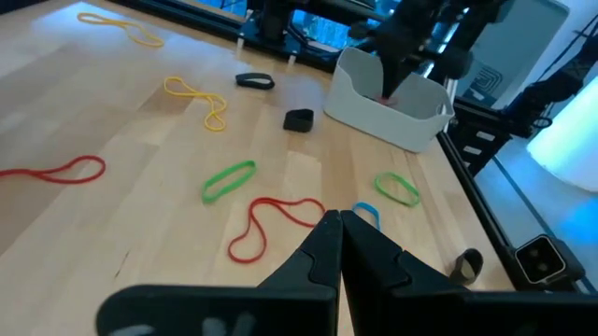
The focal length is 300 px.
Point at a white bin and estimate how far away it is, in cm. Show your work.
Pixel: (405, 124)
Opposite edges: (333, 78), (444, 126)
Size in the image = sqrt((444 - 333)**2 + (126 - 78)**2) = 121 px
Actual size ~ 18.2 cm
Depth = focal length * actual size / size in the image = 300 * 18.2 / 121 = 45.1 cm
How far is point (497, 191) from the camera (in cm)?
218.3
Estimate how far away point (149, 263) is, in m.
0.234
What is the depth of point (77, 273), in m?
0.213
